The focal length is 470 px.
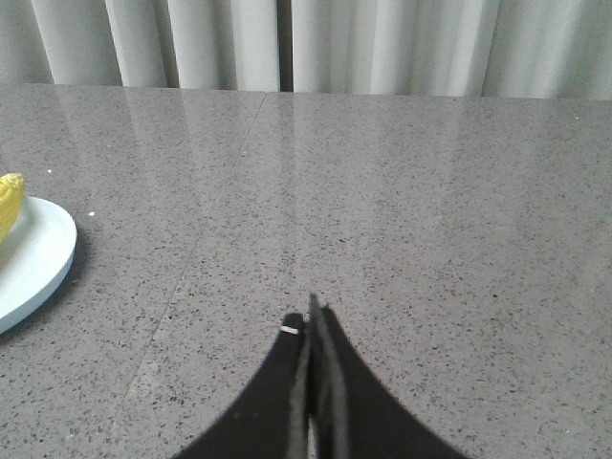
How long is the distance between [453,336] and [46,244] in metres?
0.320

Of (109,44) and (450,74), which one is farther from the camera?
(109,44)

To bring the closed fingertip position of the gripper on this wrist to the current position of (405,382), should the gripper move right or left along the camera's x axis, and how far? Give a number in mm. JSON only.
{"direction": "right", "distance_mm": 59}

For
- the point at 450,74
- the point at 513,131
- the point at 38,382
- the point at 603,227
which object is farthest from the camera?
the point at 450,74

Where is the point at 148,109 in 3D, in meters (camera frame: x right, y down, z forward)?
(-0.211, -0.149, 0.646)

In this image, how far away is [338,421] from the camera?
69 mm

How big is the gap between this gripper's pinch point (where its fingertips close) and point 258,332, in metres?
0.208

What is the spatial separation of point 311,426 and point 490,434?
20.2cm

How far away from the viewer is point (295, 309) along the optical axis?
1.097ft

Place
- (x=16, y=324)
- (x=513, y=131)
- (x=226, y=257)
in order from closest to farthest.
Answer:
(x=16, y=324) < (x=226, y=257) < (x=513, y=131)

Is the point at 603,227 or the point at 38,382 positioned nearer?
the point at 38,382

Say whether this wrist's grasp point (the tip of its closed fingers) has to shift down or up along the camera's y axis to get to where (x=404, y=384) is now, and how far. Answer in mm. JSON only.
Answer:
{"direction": "down", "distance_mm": 68}

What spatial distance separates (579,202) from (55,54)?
726 mm

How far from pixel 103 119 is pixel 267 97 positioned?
222 millimetres

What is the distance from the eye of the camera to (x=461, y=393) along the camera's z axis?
279 millimetres

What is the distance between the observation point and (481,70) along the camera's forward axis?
2.199 ft

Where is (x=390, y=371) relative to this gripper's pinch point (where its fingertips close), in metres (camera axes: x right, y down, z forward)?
(0.051, 0.062, 0.175)

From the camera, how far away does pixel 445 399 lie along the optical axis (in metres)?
0.275

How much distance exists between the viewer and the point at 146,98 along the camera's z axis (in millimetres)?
680

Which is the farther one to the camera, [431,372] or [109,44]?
[109,44]

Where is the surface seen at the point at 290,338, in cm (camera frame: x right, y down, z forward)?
(-0.3, 2.5, 9.7)

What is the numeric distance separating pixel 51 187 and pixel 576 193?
517 mm

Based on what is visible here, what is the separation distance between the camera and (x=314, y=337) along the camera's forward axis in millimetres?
97

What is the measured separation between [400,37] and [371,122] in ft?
0.467

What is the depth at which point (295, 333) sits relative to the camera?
99 millimetres

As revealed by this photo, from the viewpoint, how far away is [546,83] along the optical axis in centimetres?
66.7

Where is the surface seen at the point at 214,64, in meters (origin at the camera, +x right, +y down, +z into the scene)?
(-0.136, -0.237, 0.729)
